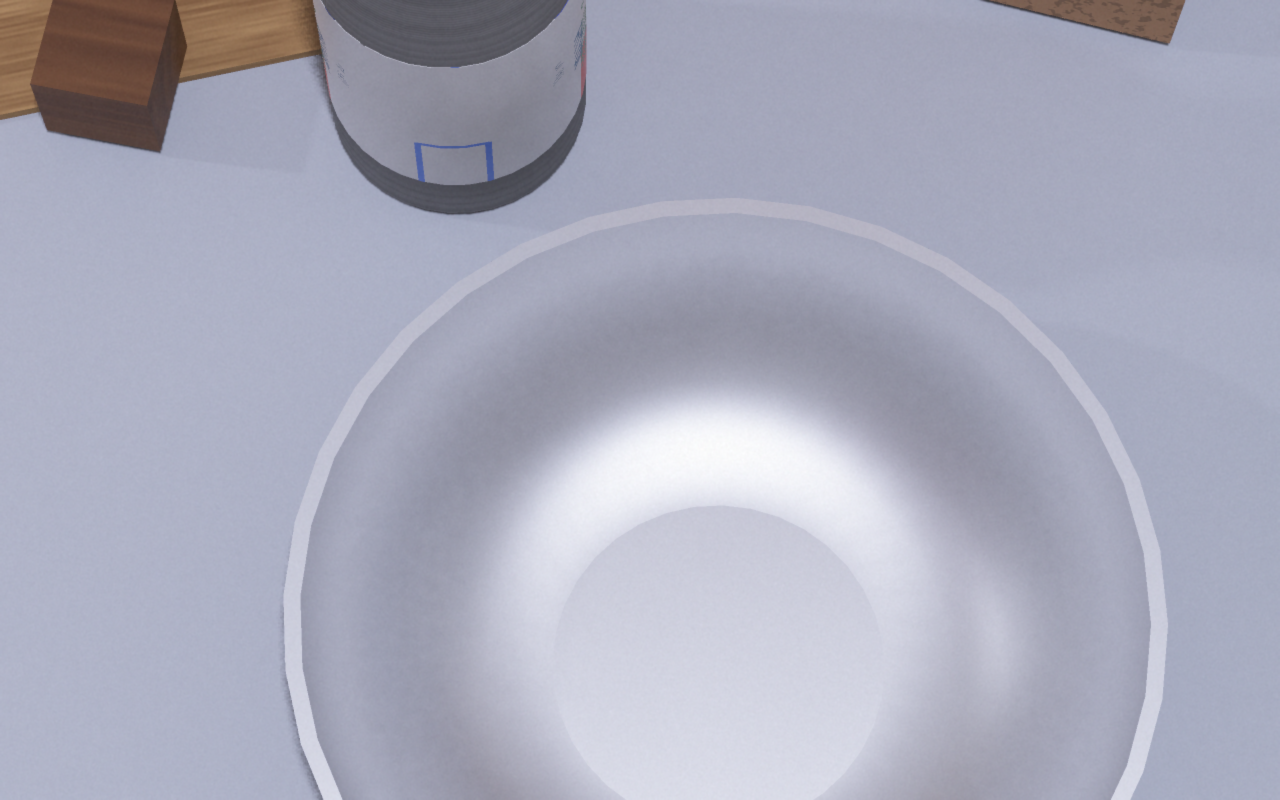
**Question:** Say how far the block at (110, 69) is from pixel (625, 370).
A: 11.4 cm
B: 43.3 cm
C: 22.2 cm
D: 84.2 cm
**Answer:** A

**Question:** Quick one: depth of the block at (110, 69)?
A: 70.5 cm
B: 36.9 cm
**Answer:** A

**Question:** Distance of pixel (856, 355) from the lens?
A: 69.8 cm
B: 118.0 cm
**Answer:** A

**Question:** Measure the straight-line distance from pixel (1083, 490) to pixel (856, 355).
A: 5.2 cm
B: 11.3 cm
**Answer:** A

